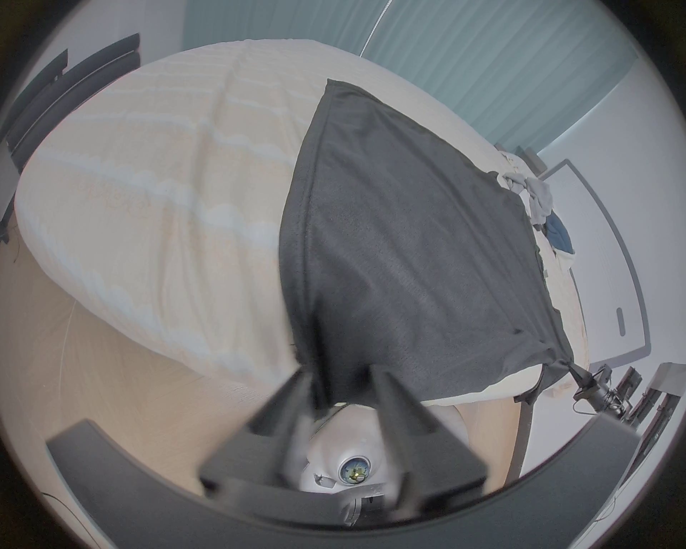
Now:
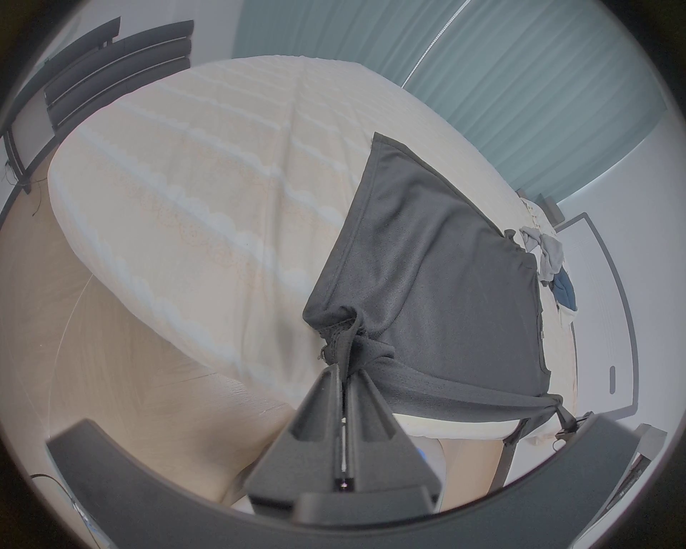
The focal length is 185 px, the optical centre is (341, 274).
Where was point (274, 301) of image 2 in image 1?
[193, 244]
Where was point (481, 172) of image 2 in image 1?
[452, 123]
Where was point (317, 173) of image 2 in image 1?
[252, 118]
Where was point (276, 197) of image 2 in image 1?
[203, 143]
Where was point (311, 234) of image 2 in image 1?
[241, 169]
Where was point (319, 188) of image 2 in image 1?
[254, 129]
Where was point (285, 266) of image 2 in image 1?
[207, 204]
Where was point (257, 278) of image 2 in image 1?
[175, 222]
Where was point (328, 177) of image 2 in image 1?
[265, 120]
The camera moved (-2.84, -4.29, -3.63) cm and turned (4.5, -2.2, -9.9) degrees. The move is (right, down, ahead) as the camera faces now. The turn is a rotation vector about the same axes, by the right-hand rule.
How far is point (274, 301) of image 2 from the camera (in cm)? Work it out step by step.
Same point in image 1: (193, 244)
Lens distortion: too large to triangulate
Depth by eye: about 12.7 cm
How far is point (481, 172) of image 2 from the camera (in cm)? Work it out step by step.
Same point in image 1: (452, 123)
Lens distortion: too large to triangulate
Depth by eye: about 58.3 cm
